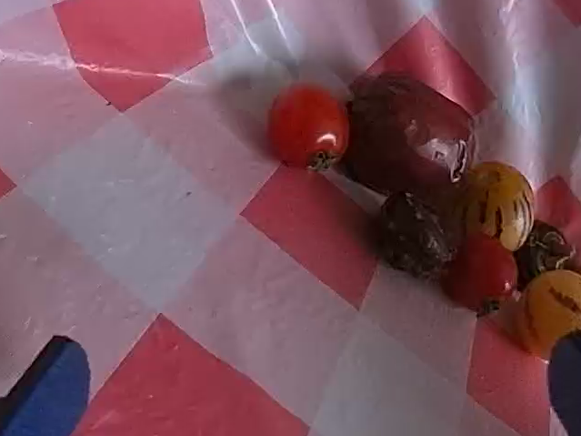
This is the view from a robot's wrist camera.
Input: The plump tomato at (305, 121): how wide?
Options: 0.02 m | 0.03 m | 0.05 m | 0.01 m
Output: 0.03 m
Input: Compute the depth of the red fruit at (482, 273) in camera coordinates.
Options: 0.41 m | 0.23 m
Output: 0.23 m
Input: How far off is the plump tomato at (305, 121) from whoever took this picture?
Options: 0.22 m | 0.35 m
Output: 0.22 m
